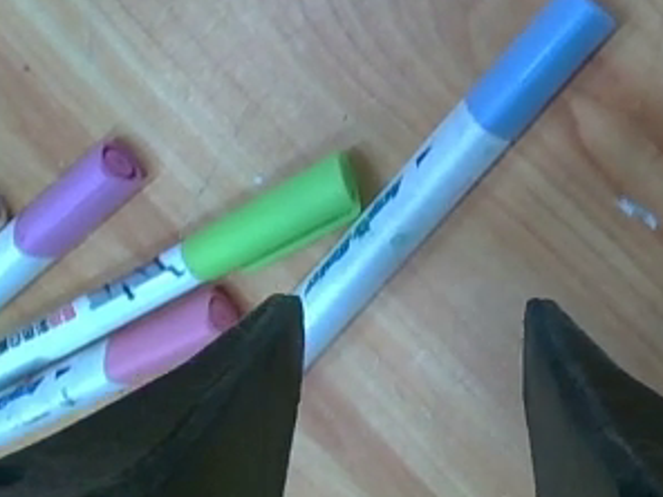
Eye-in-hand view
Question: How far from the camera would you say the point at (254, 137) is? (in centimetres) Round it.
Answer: ~19 cm.

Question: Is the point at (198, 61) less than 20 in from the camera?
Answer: Yes.

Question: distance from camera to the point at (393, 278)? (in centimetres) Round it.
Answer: ~19 cm.

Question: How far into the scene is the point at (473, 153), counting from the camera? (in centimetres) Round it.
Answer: ~17 cm.

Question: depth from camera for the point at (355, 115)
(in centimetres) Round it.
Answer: ~18 cm.

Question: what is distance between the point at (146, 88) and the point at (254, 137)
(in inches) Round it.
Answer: ~1 in.

